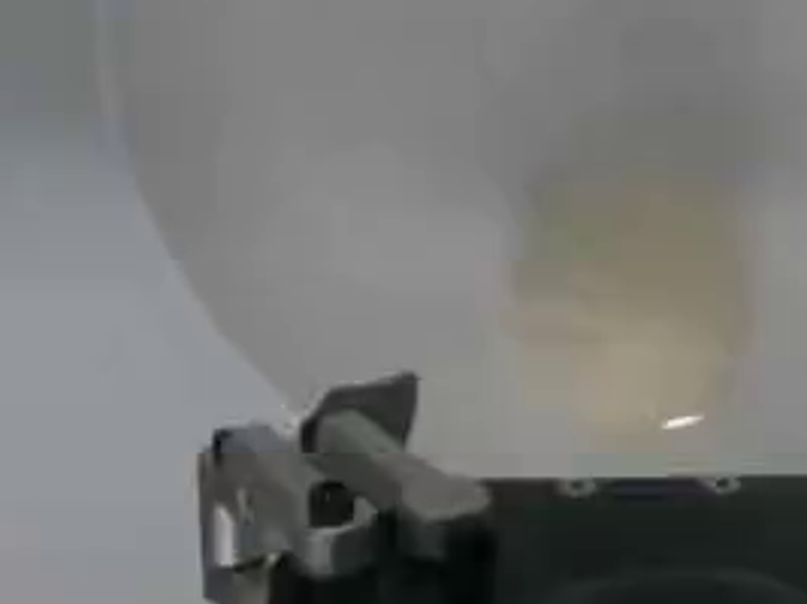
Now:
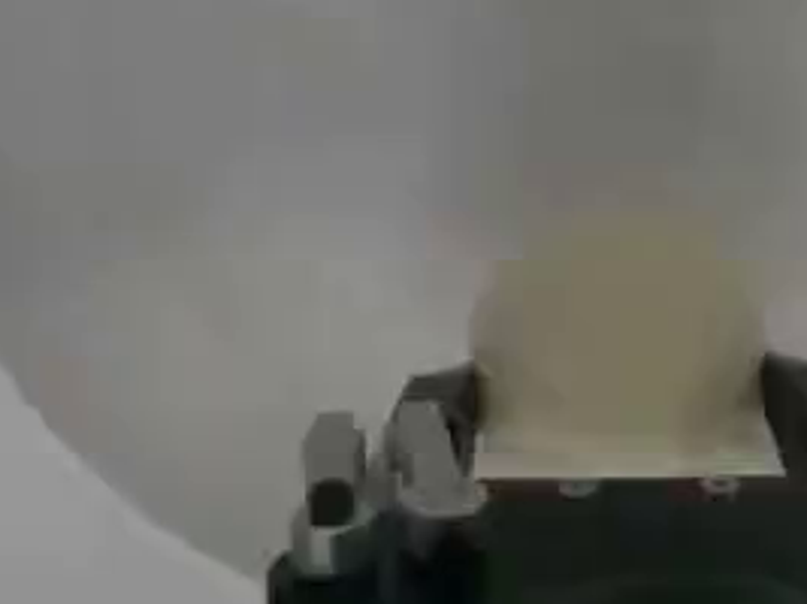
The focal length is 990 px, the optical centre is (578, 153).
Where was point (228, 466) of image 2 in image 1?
[318, 358]
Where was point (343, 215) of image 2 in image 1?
[429, 172]
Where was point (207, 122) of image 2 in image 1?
[337, 88]
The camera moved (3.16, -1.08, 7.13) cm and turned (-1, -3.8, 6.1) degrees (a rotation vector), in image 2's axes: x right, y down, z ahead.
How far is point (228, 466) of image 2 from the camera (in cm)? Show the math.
Match in image 1: (318, 358)
Lens distortion: small
With the camera's turn undone = (318, 358) rotated by (1, 3.8, -6.1) degrees = (410, 360)
Disparity in x = 410 - 228 = 182 px
Pixels from centre = 410 - 578 = -168 px
Depth = (focal length * move right - pixels from centre * move ahead) / disparity = (990 * 3.16 - (-168) * 7.13) / 182 = (3128.4 - (-1197.84)) / 182 = 4326.24 / 182 = 23.8 cm
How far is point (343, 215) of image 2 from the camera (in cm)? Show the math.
Match in image 1: (429, 172)
Lens distortion: small
With the camera's turn undone = (429, 172) rotated by (1, 3.8, -6.1) degrees = (497, 167)
Disparity in x = 497 - 343 = 154 px
Pixels from centre = 497 - 578 = -81 px
Depth = (focal length * move right - pixels from centre * move ahead) / disparity = (990 * 3.16 - (-81) * 7.13) / 154 = (3128.4 - (-577.53)) / 154 = 3705.93 / 154 = 24.1 cm
